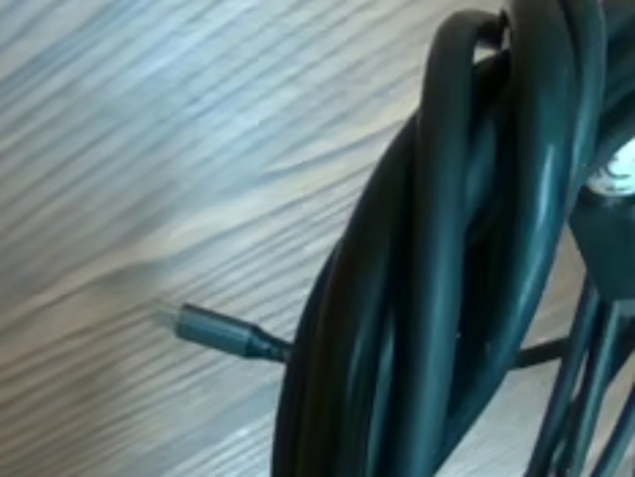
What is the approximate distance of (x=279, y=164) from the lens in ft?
1.110

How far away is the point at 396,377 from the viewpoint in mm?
82

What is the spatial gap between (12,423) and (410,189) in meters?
0.273

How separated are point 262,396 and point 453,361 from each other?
0.876 feet

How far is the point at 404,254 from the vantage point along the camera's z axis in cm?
8.5

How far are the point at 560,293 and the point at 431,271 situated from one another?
0.301 m

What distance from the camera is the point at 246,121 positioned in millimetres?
335

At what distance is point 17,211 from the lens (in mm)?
319

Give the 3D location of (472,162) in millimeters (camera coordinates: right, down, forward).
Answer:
(15, -7, 86)

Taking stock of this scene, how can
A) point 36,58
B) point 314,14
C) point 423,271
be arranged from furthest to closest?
point 314,14
point 36,58
point 423,271

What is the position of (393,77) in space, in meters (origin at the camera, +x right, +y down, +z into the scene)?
(0.030, -0.062, 0.346)

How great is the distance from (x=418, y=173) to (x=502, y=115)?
1.1 centimetres

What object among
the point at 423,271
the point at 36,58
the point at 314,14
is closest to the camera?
the point at 423,271

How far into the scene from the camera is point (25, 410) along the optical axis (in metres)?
0.323

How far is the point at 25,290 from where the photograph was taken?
1.053 ft

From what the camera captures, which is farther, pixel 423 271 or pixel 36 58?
pixel 36 58

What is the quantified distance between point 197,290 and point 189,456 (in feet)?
0.209

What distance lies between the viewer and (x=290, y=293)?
13.48 inches

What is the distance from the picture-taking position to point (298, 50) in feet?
1.107

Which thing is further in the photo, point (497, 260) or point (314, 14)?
point (314, 14)

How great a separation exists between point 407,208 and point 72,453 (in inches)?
10.76

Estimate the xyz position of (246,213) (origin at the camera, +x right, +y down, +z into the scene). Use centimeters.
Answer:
(-2.6, -0.9, 33.7)
